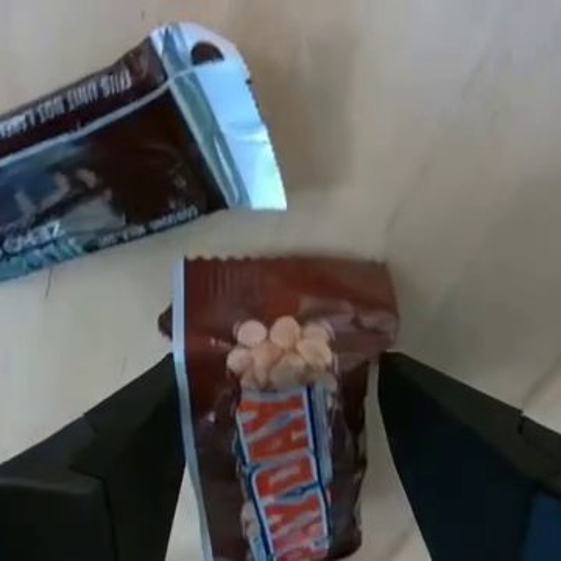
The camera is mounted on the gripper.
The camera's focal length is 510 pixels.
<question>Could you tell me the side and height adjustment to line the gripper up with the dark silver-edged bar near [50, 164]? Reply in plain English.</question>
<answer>About 3.9 centimeters left and 4.6 centimeters up.</answer>
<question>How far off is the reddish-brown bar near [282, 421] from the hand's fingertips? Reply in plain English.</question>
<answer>roughly 2.0 centimeters</answer>
